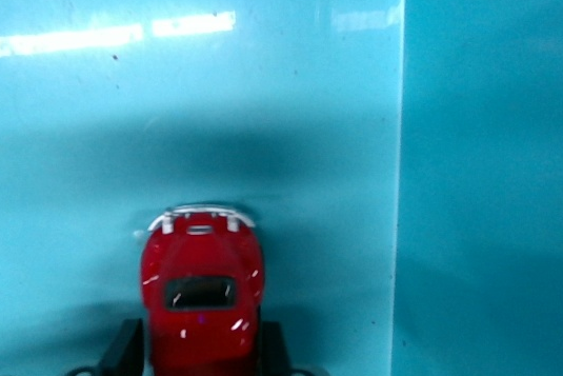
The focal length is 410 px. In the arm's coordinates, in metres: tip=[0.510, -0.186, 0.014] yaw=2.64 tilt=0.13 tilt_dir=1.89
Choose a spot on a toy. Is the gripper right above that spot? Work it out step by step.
Toy: pixel (201, 258)
Spot straight below the gripper: (204, 344)
Error right in the image ≈ 0.000 m
Error up in the image ≈ 0.041 m
Image right, in the arm's axes = (cos(yaw), sin(yaw)) = (cos(2.64), sin(2.64)) = (-0.877, 0.481)
Image up, in the arm's axes = (-sin(yaw), cos(yaw)) = (-0.481, -0.877)
Move = error right · image right + error up · image up = 0.000 · (-0.877, 0.481) + 0.041 · (-0.481, -0.877) = (-0.020, -0.036) m
Goal = tip + move = (0.510, -0.186) + (-0.020, -0.036) = (0.490, -0.222) m
Distance to move = √((-0.020)² + (-0.036)²) = 0.041 m
Lined up (within 0.02 m)? 0.041 ≥ 0.02, so no
